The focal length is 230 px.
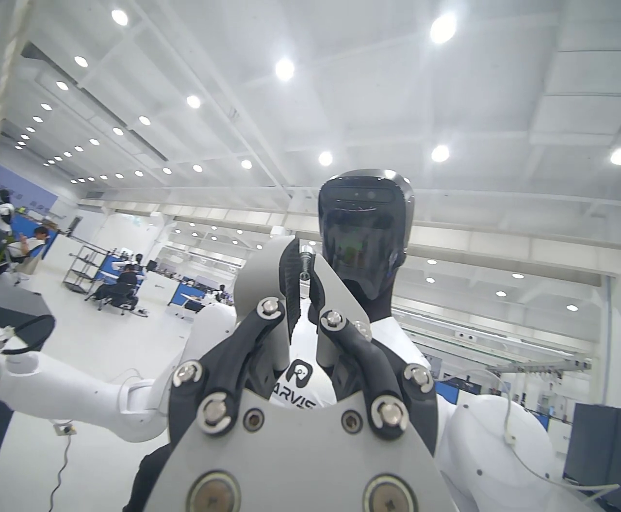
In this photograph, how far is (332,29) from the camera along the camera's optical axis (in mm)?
2536

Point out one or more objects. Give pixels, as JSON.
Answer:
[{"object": "small metal bolt", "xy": [306, 264]}]

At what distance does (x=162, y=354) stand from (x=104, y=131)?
5691 mm

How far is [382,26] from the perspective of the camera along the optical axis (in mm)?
2367

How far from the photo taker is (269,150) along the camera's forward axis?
4.422 m

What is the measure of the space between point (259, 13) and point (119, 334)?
4.903 m

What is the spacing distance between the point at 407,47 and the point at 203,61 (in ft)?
9.378

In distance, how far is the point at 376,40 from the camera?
2495 mm

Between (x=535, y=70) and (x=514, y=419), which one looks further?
(x=535, y=70)

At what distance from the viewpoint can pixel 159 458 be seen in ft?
2.951

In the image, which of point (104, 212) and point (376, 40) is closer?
point (376, 40)

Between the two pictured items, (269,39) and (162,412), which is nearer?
(162,412)

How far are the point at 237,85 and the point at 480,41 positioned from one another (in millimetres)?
3199

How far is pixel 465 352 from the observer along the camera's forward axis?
5.809 m

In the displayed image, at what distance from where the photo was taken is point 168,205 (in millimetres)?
7081

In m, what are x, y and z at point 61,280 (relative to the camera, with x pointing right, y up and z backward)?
(-4.975, -0.432, -4.472)

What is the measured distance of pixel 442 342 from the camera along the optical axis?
600.6 cm

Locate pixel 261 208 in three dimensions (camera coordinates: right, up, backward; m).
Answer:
(-1.200, 1.466, -6.760)
